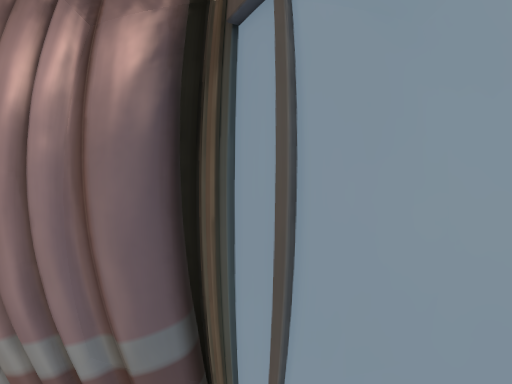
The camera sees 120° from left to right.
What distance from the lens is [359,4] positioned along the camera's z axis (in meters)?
0.087

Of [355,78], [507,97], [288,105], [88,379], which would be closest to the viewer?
[507,97]

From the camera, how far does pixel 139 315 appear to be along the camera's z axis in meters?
0.189

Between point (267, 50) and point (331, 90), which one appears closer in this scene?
point (331, 90)

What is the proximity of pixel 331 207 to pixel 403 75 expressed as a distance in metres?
0.068

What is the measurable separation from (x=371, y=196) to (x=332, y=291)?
0.172 feet

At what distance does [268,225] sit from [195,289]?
0.625ft

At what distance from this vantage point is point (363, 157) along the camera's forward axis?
97 millimetres

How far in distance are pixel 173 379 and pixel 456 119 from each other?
322 millimetres

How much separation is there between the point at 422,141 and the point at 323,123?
0.175 ft

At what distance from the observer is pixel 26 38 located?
4.66 inches

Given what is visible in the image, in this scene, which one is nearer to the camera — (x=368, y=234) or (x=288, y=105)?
(x=368, y=234)

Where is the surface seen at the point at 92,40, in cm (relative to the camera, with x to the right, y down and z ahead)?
(-14.7, -13.6, 15.6)

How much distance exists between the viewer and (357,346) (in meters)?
0.095

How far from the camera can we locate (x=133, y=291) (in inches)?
7.33

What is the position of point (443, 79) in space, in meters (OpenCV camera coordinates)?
(0.066, -0.039, 0.062)

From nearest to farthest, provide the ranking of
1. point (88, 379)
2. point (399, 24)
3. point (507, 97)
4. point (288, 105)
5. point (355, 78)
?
point (507, 97)
point (399, 24)
point (355, 78)
point (288, 105)
point (88, 379)

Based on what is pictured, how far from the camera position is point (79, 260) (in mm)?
170

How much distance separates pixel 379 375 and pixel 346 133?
116 millimetres

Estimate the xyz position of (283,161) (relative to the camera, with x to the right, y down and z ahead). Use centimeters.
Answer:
(1.5, -1.7, 13.6)

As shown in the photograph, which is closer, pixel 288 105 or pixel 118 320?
pixel 288 105

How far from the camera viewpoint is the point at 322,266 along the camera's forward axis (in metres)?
0.119

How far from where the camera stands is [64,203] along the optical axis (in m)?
0.161
